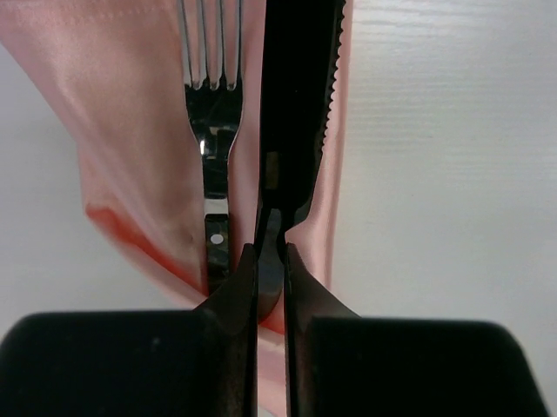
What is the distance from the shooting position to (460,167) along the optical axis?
0.554 feet

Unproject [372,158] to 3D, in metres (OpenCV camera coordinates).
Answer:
(0.046, -0.025, 0.168)

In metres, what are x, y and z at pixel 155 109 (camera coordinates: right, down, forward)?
(-0.051, -0.042, 0.141)

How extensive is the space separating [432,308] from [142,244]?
0.182 m

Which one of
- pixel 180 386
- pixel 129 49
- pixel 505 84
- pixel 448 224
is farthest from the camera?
pixel 448 224

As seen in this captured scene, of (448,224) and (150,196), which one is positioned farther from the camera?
(448,224)

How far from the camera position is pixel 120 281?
0.704 ft

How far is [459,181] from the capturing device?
6.81 inches

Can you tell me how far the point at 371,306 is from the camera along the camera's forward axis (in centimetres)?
22.1

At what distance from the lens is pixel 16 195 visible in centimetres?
18.3

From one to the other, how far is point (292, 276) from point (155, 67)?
0.319 feet

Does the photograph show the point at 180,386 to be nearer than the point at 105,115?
Yes

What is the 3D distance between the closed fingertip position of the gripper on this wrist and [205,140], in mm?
57

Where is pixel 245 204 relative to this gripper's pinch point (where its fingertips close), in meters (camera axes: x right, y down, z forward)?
(-0.013, -0.021, 0.017)

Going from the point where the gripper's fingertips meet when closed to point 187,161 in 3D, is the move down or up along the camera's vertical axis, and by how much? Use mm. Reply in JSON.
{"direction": "up", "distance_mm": 41}

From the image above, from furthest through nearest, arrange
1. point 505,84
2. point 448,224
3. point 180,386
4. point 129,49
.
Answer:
1. point 448,224
2. point 505,84
3. point 129,49
4. point 180,386

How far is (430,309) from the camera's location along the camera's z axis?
8.73 inches

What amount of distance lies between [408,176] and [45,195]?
0.192 m

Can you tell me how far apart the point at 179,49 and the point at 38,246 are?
15.1cm

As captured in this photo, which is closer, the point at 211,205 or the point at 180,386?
the point at 180,386

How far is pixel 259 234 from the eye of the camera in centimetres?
13.3

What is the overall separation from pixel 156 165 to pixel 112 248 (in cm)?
7.8

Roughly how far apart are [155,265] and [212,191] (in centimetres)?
5.1

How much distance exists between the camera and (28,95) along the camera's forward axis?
6.10 inches

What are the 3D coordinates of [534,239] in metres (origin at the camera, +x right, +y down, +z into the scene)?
(0.145, 0.016, 0.191)

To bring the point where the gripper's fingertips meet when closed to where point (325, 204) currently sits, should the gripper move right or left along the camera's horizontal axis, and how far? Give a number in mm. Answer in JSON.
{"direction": "right", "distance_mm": 25}

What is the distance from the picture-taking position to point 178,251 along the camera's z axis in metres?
0.175
